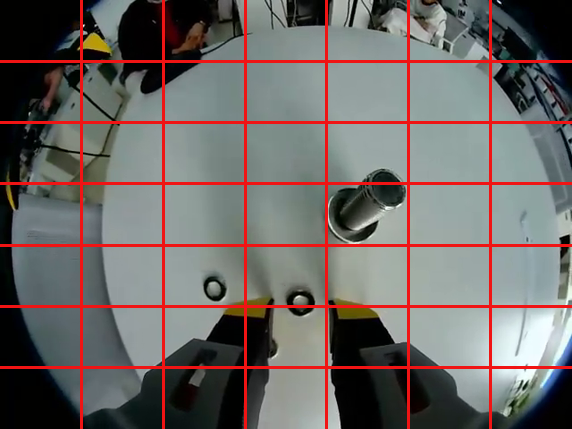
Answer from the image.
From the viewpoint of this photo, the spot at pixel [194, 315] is 12.5 cm away.
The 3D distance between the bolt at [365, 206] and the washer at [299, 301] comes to 8.4 cm.
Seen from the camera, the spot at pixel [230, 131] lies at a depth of 15.8 cm.
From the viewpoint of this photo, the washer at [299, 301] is 12.6 cm away.
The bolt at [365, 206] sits 8.0 cm from the camera.
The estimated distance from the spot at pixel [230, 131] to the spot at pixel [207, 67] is 16.2 cm.
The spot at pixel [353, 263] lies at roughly 13.1 cm from the camera.
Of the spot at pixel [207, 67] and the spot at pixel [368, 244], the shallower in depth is the spot at pixel [368, 244].
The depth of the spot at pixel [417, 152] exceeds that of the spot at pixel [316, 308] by 2.5 cm.
